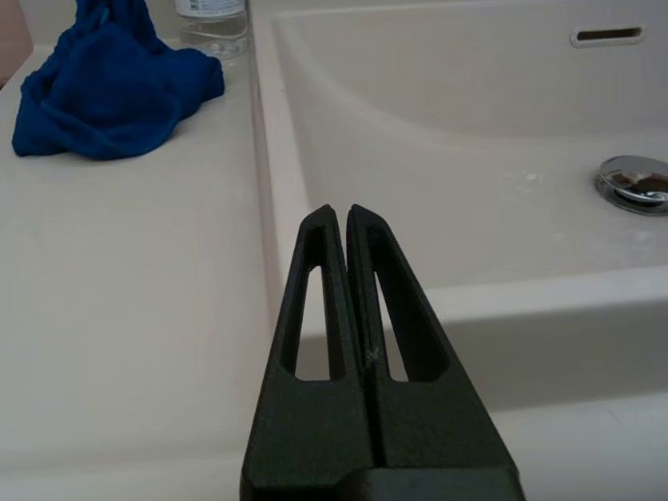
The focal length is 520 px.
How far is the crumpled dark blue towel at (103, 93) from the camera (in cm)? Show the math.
Actual span ≈ 9.4 cm
Edge pixels: (54, 49), (159, 145)
Span in the image = √((159 - 54)² + (145 - 49)²) = 142 px
Distance from the camera = focal length × actual span / span in the image = 520 × 9.4 / 142 = 34.4 cm
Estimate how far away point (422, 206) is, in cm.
39.8
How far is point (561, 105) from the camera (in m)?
0.47
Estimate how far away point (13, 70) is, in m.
0.55
